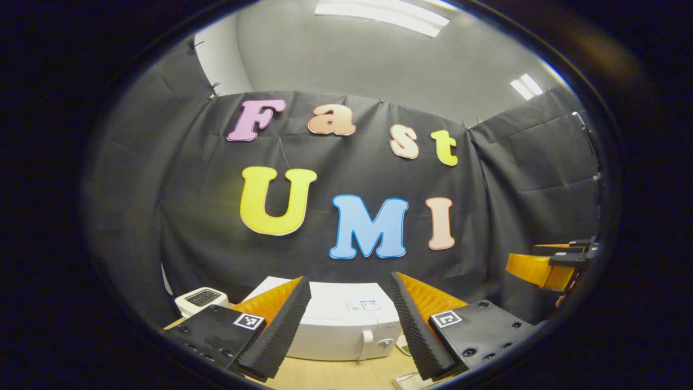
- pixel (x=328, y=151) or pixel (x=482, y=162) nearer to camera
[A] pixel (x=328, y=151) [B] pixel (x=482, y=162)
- [A]
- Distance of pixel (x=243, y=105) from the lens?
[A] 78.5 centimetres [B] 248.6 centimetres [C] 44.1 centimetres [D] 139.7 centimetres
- [A]
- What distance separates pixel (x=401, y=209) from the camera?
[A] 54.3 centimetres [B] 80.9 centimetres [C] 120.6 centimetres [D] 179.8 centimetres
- [B]
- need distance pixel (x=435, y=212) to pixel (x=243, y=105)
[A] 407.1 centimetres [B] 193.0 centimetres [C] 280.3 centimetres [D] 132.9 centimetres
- [D]
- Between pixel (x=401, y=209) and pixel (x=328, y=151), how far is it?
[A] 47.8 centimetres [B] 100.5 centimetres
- [A]
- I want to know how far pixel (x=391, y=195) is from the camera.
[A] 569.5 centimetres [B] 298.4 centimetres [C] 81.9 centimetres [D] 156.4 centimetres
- [C]
